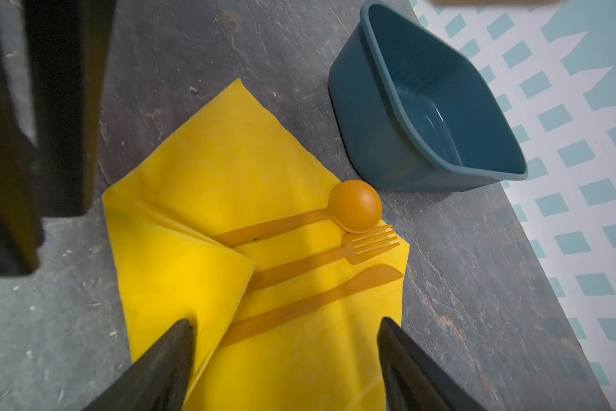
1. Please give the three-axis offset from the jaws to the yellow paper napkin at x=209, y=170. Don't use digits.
left two inches, up one inch, forward three inches
